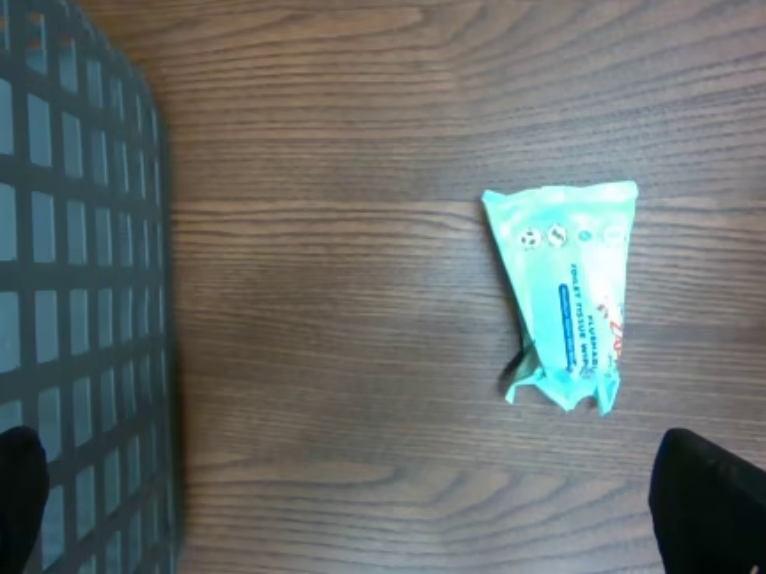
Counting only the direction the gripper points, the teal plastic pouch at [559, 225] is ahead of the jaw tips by 0.231m.
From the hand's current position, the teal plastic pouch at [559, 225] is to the right.
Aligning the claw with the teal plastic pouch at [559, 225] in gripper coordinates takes 0.125m right and 0.055m down.
